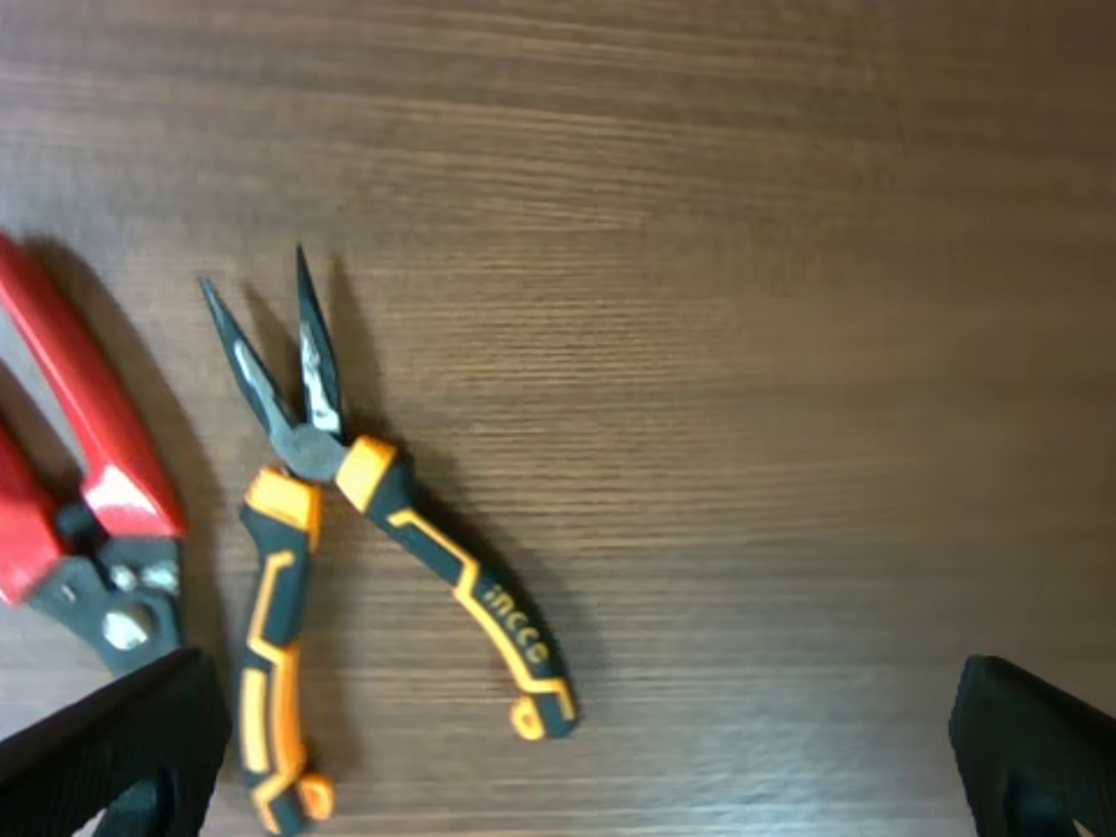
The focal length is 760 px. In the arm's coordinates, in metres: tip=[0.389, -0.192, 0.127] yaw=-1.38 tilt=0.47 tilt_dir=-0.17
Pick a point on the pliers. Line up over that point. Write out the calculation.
Pliers: pixel (77, 554)
Going straight down, the gripper lands at: (512, 534)
Error right in the picture ≈ -0.120 m
Error up in the picture ≈ -0.003 m
Picture right, in the arm's axes = (cos(yaw), sin(yaw)) = (cos(-1.38), sin(-1.38)) = (0.190, -0.982)
Picture up, in the arm's axes = (-sin(yaw), cos(yaw)) = (0.982, 0.190)
Move = error right · picture right + error up · picture up = -0.120 · (0.190, -0.982) + (-0.003) · (0.982, 0.190) = (-0.026, 0.117) m
New position = tip + move = (0.389, -0.192) + (-0.026, 0.117) = (0.363, -0.075) m
Length of the move = √((-0.026)² + 0.117²) = 0.120 m
Lined up to begin with (within 0.02 m)? 0.120 ≥ 0.02, so no
